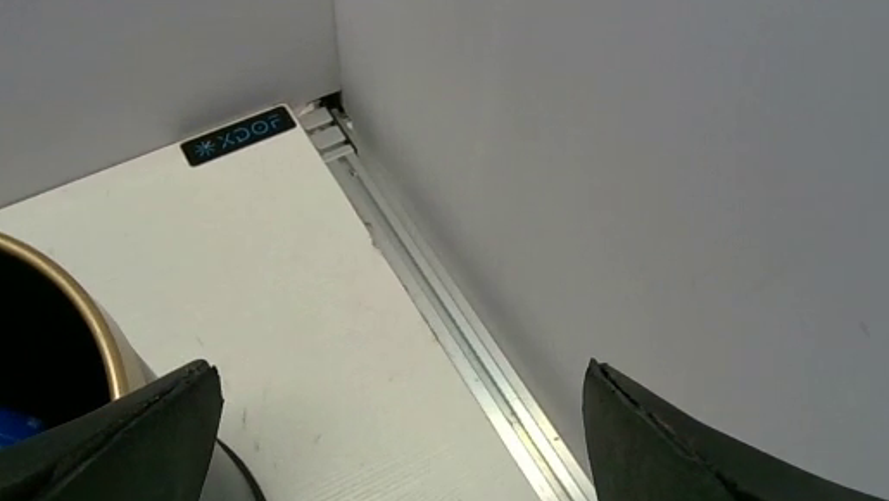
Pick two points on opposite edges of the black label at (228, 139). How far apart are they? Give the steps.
Real size ≈ 10.8 cm
Edge pixels: (186, 156), (289, 115)
Size in the image = sqrt((289 - 186)^2 + (156 - 115)^2) = 111 px
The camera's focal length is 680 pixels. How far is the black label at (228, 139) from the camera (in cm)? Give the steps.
Depth = focal length * real size / size in the image = 680 * 10.8 / 111 = 66.2 cm
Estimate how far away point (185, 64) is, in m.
0.591
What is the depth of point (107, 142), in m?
0.613
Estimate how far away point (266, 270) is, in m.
0.591
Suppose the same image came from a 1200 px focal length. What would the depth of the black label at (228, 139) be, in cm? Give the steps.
Depth = focal length * real size / size in the image = 1200 * 10.8 / 111 = 116.8 cm
